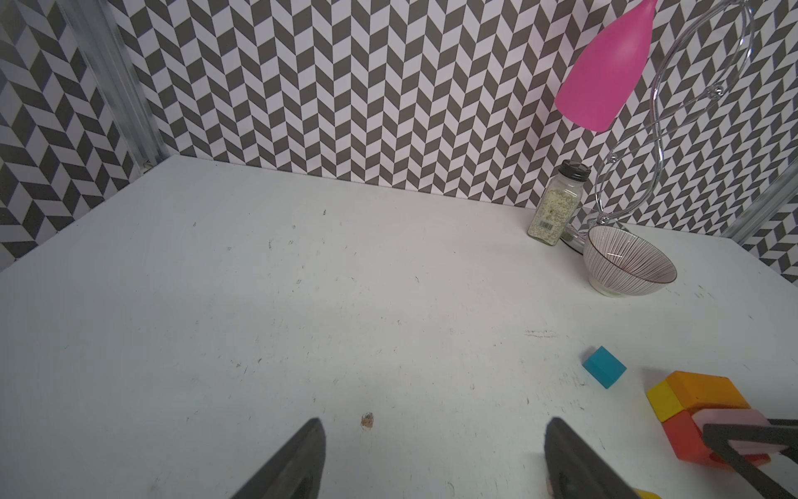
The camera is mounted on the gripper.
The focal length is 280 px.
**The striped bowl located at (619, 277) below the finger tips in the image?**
no

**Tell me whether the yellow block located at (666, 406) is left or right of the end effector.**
right

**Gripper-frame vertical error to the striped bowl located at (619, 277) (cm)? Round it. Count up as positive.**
-7

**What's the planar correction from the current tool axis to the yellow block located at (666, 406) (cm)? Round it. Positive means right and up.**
+22, -14

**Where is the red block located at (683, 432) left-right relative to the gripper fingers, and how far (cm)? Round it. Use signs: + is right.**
+22

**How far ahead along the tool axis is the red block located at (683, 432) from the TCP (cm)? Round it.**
10

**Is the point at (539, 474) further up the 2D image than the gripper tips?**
no

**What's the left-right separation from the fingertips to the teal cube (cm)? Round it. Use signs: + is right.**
+18

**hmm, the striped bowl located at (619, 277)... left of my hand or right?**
right

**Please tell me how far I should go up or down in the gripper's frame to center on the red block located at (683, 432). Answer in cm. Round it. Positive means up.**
-14

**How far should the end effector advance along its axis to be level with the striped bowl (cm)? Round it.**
25

